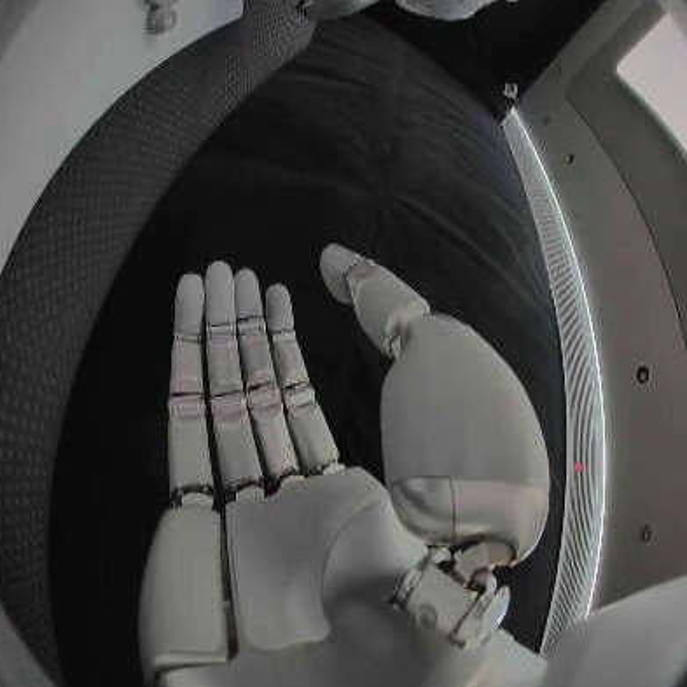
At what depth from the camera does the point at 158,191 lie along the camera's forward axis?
212 millimetres

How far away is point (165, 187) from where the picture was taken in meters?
0.22

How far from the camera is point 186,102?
184mm

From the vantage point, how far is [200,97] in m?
0.20
